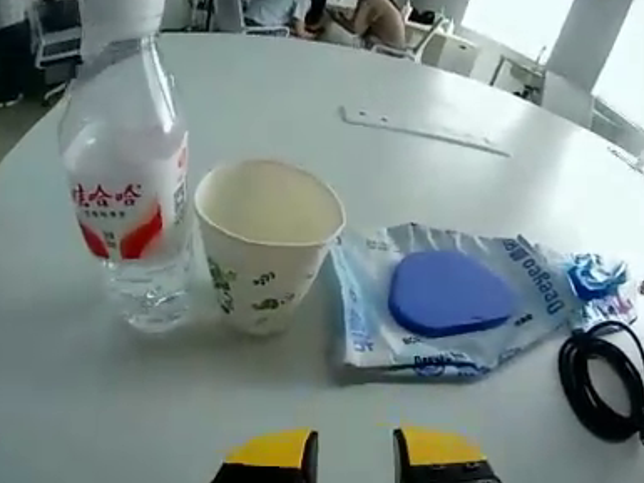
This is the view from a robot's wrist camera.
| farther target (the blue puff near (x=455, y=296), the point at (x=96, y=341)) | the blue puff near (x=455, y=296) |
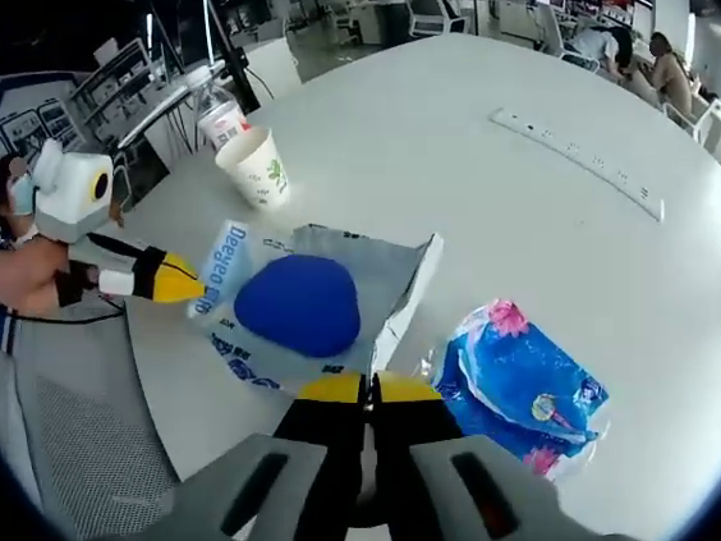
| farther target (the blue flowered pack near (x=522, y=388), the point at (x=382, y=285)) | the point at (x=382, y=285) |
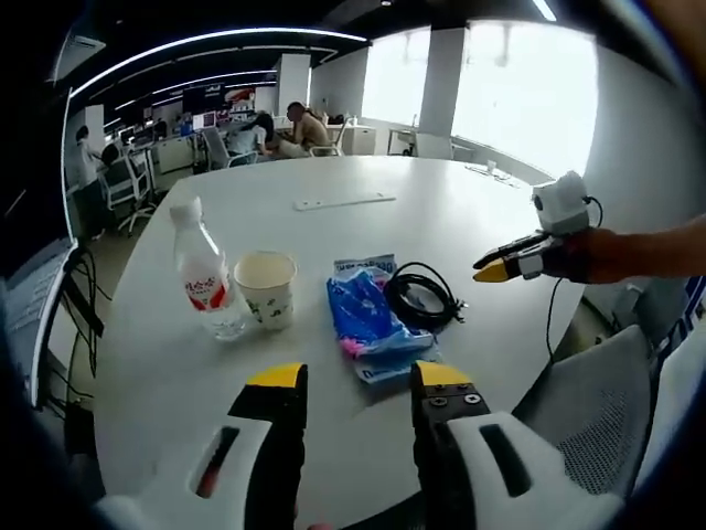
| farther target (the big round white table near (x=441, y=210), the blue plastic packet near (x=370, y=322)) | the big round white table |
